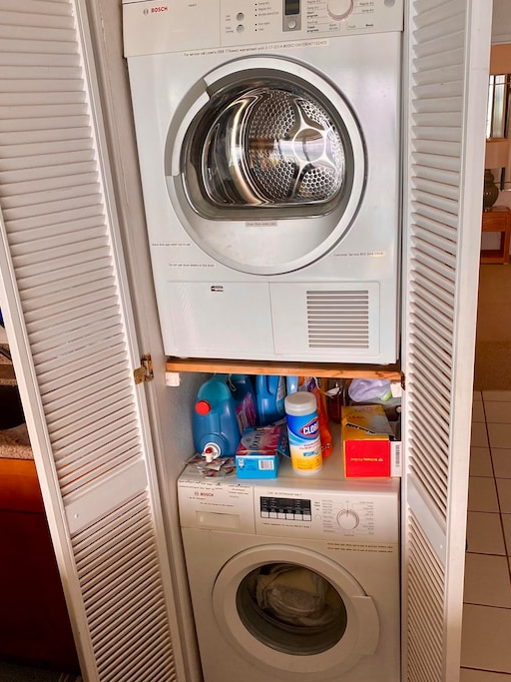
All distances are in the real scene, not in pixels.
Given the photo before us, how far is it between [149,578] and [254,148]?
1.08 metres

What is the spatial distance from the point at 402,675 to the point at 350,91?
1407 millimetres

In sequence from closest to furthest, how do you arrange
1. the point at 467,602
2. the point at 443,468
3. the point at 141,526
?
the point at 443,468
the point at 141,526
the point at 467,602

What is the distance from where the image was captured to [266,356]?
1.57 metres

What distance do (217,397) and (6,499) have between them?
2.12 feet

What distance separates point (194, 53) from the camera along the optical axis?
53.8 inches

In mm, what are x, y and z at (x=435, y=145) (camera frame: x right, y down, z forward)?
(318, -344, 1149)

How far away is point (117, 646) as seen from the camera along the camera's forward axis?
60.2 inches

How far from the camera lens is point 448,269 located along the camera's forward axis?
1.12 metres

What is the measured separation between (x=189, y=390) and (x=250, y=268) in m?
0.46

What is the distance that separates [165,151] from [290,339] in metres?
0.51

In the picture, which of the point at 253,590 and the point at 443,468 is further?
the point at 253,590

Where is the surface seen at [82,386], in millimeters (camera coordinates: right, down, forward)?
(-367, 98, 1372)

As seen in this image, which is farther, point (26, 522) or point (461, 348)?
point (26, 522)

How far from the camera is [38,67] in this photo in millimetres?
1222

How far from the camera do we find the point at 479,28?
96 cm

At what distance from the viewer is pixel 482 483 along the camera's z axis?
283cm

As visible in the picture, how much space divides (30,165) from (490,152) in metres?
5.75

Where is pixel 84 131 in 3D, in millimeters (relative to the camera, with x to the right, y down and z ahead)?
(-342, -418, 1316)

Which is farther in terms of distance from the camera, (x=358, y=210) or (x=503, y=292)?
(x=503, y=292)

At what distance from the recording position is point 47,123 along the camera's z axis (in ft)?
4.09

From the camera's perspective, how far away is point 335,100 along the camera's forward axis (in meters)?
1.31

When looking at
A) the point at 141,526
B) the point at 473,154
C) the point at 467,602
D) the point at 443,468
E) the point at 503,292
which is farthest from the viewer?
the point at 503,292
